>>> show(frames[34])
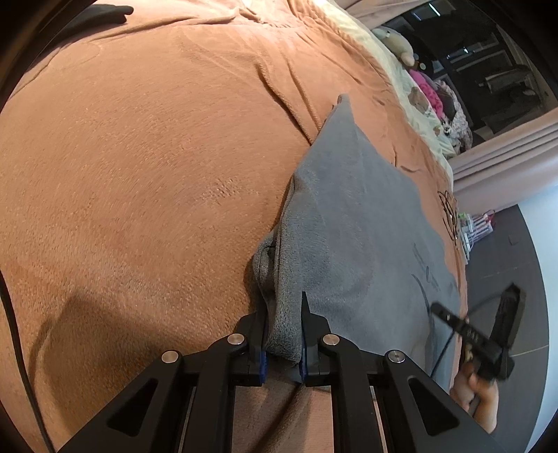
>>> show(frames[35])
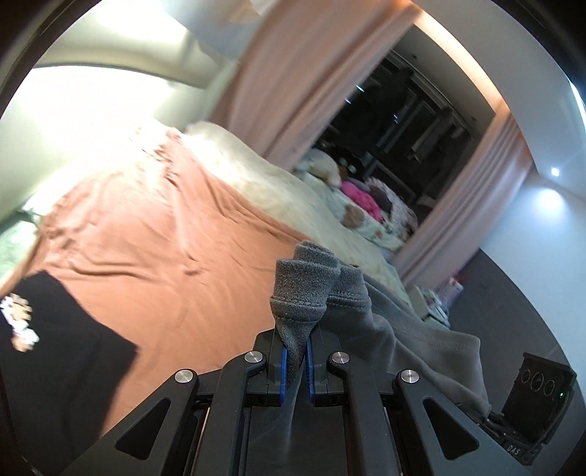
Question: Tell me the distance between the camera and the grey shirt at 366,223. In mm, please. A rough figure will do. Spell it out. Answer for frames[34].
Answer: One hundred ninety-four millimetres.

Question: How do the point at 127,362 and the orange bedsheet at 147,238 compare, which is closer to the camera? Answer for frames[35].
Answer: The point at 127,362.

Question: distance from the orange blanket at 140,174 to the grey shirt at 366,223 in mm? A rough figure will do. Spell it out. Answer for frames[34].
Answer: One hundred eighty-eight millimetres.

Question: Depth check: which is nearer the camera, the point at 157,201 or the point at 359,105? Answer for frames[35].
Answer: The point at 157,201.

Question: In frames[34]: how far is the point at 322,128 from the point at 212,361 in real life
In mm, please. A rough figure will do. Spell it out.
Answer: Two hundred twenty millimetres.

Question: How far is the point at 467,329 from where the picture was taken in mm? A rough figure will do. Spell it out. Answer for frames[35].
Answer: One thousand four hundred forty-seven millimetres.

